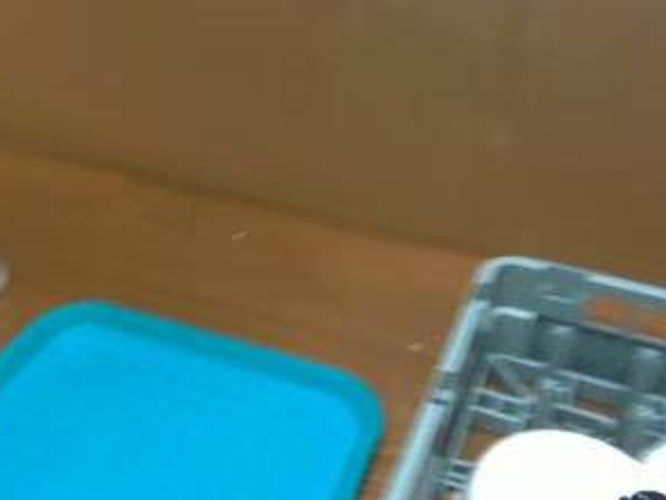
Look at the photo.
(1) Does the surface at 512,17 fall at a range of less than 1000 millimetres from the camera? (Y/N)
Solution: Y
(2) Which one is deeper in the image, the surface at 214,78 or the surface at 253,351?
Solution: the surface at 214,78
(3) In this picture, how far from the camera is the surface at 162,103 (millimetres)?
Solution: approx. 778 millimetres
